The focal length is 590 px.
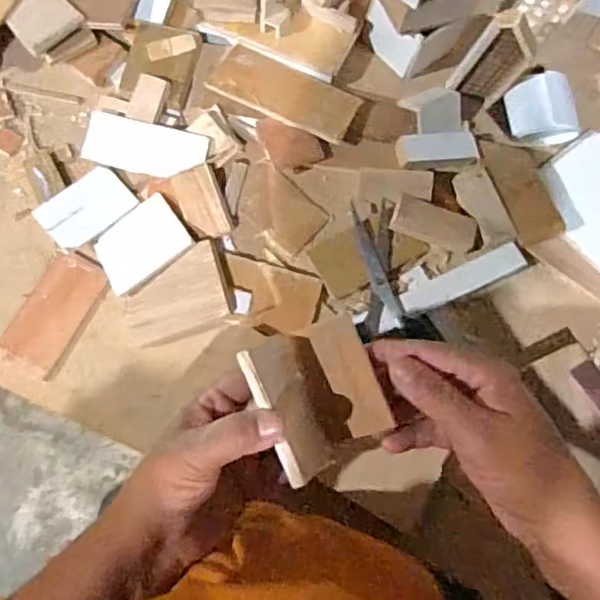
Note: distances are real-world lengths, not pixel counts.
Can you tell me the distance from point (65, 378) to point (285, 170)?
256 mm

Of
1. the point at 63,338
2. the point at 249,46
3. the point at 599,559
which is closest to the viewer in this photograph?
the point at 599,559

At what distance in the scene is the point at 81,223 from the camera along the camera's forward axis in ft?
1.58

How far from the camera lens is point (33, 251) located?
19.01 inches

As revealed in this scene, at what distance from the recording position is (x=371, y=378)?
371 millimetres

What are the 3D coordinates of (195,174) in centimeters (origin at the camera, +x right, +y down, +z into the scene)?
(-8.7, -10.6, 47.2)

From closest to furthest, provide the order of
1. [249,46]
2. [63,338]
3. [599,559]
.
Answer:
[599,559], [63,338], [249,46]

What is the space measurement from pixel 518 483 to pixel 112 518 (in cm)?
22.3

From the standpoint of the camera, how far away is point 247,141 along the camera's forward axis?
20.51 inches

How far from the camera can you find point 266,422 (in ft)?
1.11

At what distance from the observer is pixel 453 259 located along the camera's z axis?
0.51 metres

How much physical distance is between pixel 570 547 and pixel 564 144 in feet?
1.17

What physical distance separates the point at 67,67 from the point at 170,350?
0.947 ft

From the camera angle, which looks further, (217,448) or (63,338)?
(63,338)

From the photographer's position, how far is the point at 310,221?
1.677ft

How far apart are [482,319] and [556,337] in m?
0.06

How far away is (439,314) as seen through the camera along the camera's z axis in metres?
0.50

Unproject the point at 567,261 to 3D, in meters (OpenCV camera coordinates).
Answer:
(0.217, -0.036, 0.518)

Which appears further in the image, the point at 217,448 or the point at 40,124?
the point at 40,124

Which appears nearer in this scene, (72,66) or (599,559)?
(599,559)

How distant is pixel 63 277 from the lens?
48.1 cm

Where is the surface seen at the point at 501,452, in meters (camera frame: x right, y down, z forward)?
(0.098, 0.073, 0.325)

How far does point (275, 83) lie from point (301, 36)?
0.200 feet
